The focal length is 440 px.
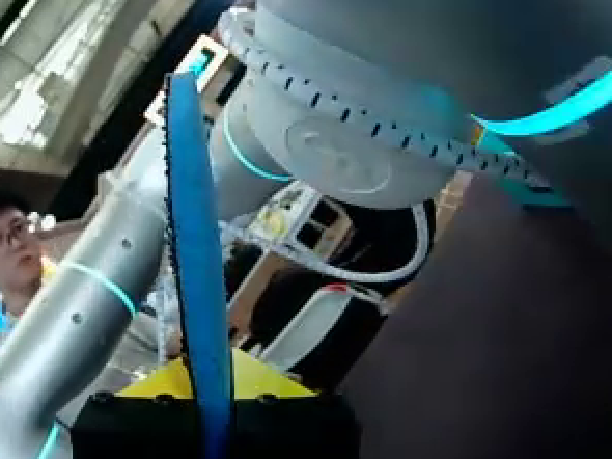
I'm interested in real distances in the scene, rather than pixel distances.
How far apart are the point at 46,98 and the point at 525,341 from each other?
7.20m

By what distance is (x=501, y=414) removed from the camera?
20.24 inches

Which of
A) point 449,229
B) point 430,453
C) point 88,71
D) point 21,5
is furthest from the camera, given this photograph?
point 88,71

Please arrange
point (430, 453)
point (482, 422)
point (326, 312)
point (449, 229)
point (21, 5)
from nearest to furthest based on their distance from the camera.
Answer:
1. point (482, 422)
2. point (430, 453)
3. point (449, 229)
4. point (326, 312)
5. point (21, 5)

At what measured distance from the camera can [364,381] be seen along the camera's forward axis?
87.9cm

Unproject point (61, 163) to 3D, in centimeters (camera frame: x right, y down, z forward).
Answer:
(-405.5, -107.7, 640.5)

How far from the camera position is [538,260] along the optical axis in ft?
2.06

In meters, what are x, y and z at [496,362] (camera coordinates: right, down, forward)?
(0.290, 0.197, 0.587)

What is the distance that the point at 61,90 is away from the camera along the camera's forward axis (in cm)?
590.3

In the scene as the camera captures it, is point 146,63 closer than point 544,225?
No

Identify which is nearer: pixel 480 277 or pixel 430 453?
pixel 430 453

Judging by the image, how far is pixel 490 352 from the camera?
61.5cm

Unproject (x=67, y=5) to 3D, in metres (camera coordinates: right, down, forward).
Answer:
(-3.454, -3.360, 5.178)

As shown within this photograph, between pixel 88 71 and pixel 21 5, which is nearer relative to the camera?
pixel 21 5

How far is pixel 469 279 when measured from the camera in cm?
77.4

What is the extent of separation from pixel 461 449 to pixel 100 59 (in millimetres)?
7105

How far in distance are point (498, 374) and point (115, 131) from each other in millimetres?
7390

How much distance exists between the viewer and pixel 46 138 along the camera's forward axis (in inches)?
240.65

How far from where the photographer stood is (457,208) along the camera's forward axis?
0.96 meters

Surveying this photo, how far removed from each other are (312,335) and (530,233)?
95.7 cm

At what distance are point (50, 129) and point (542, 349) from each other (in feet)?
24.06

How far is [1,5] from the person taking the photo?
423.2 cm

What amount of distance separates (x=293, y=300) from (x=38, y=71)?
626.1cm
